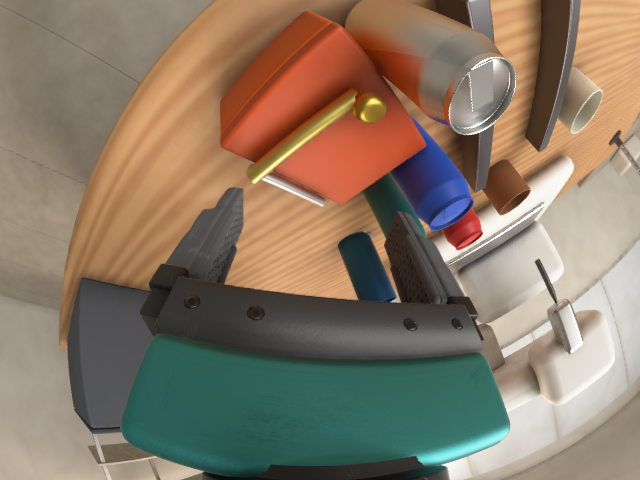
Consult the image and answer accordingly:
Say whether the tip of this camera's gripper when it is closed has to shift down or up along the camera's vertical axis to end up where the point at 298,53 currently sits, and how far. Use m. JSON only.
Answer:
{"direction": "up", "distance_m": 0.074}

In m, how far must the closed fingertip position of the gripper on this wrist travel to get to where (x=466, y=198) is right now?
0.109

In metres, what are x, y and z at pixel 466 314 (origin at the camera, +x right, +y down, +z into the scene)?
(0.050, 0.025, 0.070)

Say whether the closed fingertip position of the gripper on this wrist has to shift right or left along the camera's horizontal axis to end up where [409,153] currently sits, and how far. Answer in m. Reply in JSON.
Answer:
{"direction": "right", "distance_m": 0.069}

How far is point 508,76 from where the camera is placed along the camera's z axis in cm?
6.8

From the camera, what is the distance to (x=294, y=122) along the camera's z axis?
12.2cm

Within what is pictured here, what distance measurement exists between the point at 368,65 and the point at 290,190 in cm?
9.5

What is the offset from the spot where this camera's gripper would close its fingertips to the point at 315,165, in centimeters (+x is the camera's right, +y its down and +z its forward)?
(-0.2, -3.6, 0.5)

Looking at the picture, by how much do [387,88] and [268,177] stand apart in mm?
89

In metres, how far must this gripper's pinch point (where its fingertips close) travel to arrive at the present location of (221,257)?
0.067

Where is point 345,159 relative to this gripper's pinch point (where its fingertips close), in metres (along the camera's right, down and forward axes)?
(0.018, -0.041, 0.007)

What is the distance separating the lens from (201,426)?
33mm

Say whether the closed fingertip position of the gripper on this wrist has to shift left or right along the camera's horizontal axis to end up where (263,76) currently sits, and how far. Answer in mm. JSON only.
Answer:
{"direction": "left", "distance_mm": 29}

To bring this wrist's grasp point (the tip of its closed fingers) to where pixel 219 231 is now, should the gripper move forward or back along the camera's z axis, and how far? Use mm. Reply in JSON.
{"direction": "back", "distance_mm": 51}

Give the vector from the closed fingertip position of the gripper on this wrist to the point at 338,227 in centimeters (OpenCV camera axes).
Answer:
(2.8, -0.5, 21.4)

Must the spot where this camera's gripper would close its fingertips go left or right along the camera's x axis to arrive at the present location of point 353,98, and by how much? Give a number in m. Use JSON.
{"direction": "right", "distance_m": 0.017}

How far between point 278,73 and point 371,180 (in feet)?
0.377

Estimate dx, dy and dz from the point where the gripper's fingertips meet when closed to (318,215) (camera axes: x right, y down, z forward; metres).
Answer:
(-0.001, -0.019, 0.169)

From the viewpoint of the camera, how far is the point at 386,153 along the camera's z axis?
0.542ft

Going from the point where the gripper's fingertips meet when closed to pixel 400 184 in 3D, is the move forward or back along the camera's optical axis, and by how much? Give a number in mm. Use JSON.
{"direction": "forward", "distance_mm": 41}
